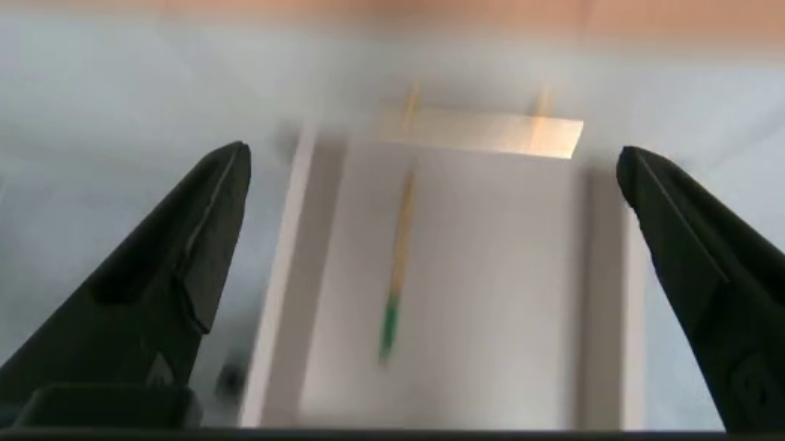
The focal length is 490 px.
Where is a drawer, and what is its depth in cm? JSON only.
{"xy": [515, 358], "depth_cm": 56.7}
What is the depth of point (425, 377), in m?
0.575
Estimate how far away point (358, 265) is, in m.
0.610
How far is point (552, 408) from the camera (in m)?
0.548
